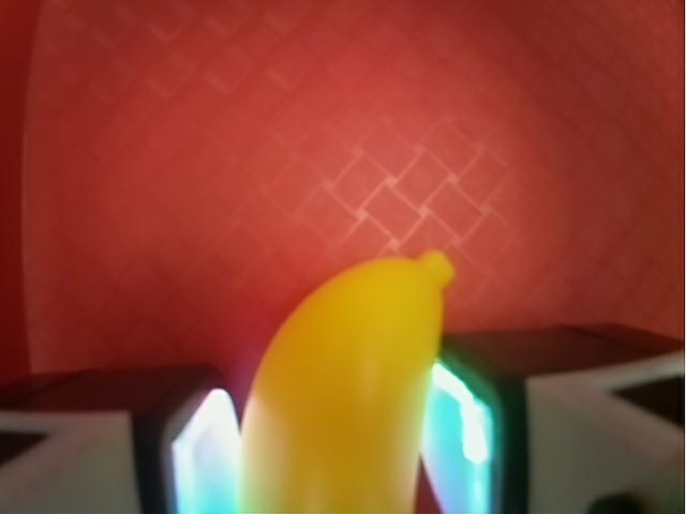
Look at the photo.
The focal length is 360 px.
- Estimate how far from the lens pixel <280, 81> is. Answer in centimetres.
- Roughly 7.0 centimetres from the viewpoint.
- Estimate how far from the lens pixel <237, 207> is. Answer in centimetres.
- Roughly 7.0 centimetres from the viewpoint.
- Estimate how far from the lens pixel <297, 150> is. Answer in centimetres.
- Roughly 7.0 centimetres from the viewpoint.
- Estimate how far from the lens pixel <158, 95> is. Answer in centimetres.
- Roughly 6.9 centimetres from the viewpoint.
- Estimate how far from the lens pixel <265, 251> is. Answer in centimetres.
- Roughly 7.1 centimetres from the viewpoint.
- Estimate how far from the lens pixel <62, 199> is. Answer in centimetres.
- Roughly 6.9 centimetres from the viewpoint.
